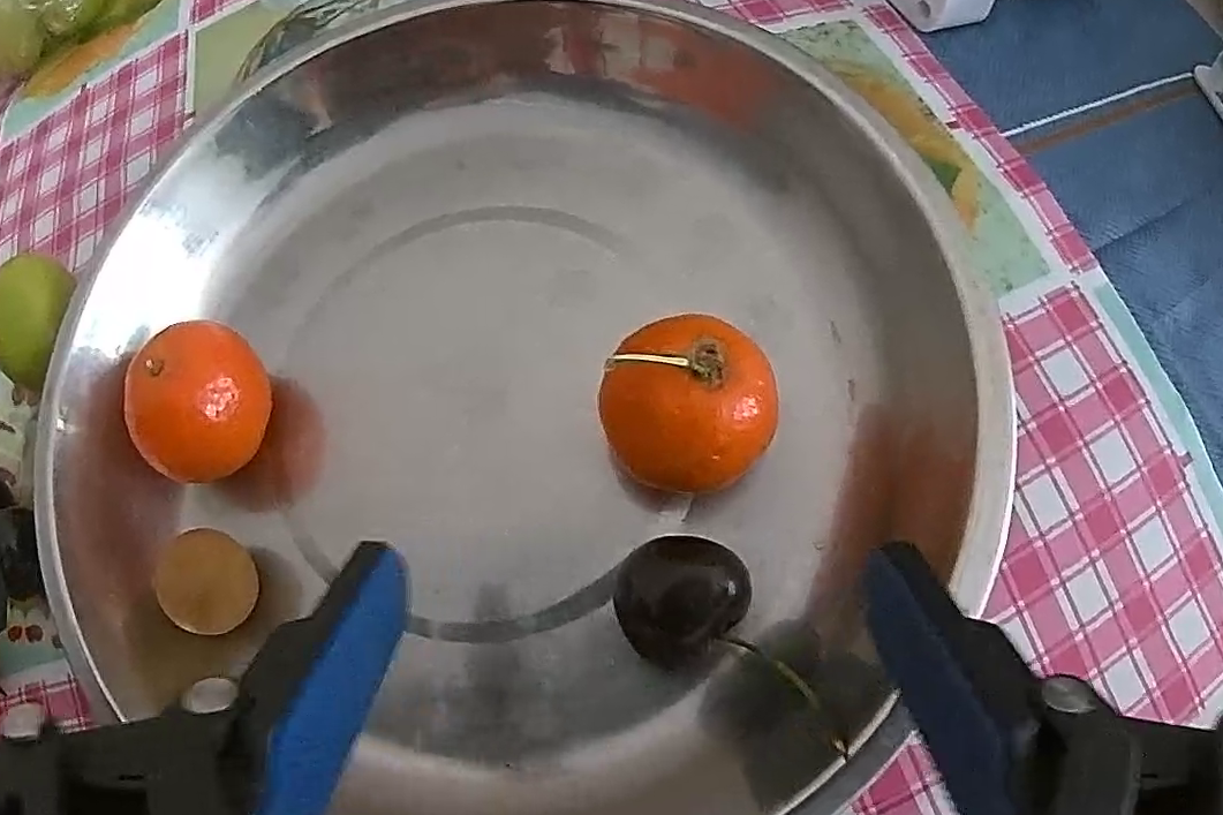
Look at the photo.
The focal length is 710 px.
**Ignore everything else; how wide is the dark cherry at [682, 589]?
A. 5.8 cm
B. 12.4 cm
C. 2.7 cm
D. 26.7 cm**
C

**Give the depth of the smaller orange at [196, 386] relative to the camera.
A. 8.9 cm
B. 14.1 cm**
B

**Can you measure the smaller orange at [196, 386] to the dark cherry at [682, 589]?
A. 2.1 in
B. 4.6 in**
B

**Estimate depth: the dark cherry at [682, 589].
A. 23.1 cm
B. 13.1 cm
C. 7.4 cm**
B

